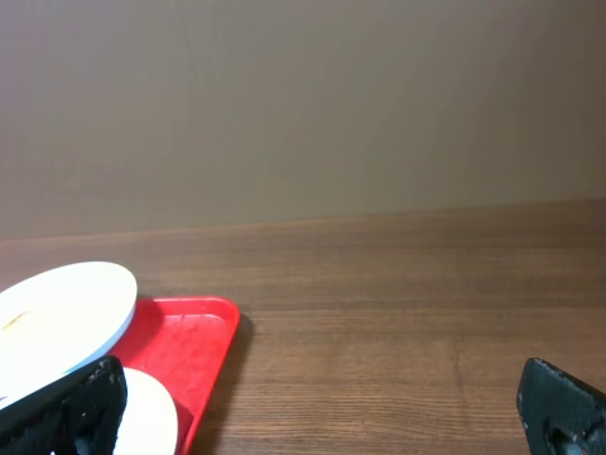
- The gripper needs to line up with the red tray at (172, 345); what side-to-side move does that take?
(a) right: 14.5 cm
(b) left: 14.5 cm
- (b) left: 14.5 cm
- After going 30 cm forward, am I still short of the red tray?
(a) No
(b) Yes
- (a) No
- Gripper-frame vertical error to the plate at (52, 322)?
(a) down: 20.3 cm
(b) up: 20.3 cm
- (a) down: 20.3 cm
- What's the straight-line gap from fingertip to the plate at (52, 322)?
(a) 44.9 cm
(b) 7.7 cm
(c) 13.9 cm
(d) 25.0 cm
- (a) 44.9 cm
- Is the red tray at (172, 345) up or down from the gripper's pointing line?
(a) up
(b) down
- (b) down
